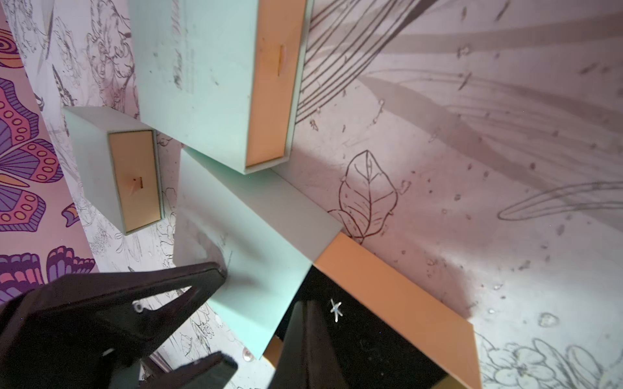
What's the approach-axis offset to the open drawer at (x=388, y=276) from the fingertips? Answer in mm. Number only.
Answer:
13
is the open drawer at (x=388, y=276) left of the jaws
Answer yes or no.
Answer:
No.
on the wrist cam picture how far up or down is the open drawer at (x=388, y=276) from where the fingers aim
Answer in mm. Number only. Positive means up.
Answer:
8
